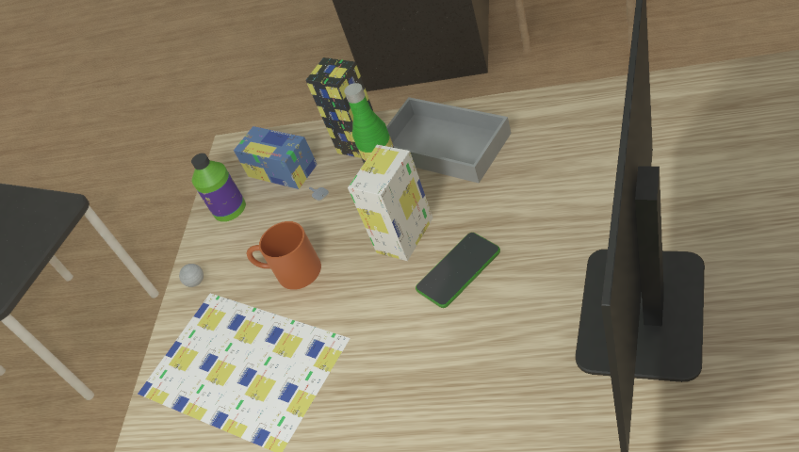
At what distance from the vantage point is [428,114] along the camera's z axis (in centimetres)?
159.6

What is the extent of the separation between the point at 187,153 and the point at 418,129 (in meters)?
1.767

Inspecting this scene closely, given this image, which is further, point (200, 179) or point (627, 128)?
point (200, 179)

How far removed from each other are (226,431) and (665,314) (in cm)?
67.4

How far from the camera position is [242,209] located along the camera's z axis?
1.564 meters

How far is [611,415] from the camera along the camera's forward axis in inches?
43.84

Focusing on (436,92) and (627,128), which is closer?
(627,128)

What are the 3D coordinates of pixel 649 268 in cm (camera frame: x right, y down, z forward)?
(32.6, 5.6, 107.7)

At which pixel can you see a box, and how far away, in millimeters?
[391,201], 1293 millimeters

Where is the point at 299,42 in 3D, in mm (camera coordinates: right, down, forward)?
(-416, -760, 3428)

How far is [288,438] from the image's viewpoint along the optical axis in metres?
1.219

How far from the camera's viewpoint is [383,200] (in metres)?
1.270

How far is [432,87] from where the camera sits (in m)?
3.019

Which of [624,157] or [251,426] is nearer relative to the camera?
[624,157]

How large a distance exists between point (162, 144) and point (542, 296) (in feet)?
7.528

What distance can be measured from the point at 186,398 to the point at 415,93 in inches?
75.07

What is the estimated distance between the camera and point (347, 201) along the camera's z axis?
1.511 meters

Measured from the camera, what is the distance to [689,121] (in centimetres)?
142.5
